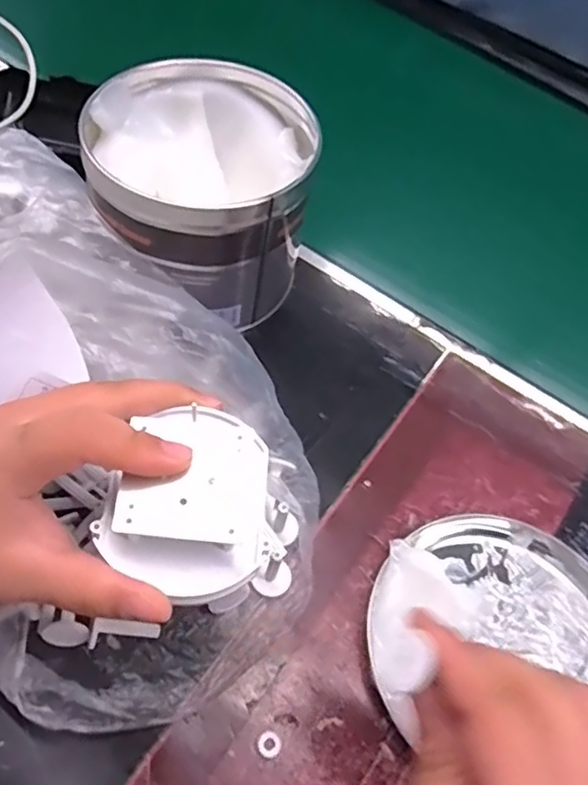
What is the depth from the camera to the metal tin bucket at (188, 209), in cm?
37.2
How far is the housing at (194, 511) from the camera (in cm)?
21.6
